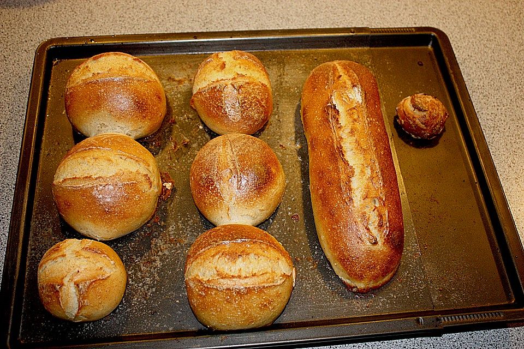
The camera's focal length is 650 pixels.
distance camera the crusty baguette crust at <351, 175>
626 mm
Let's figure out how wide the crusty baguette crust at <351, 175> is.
83 mm
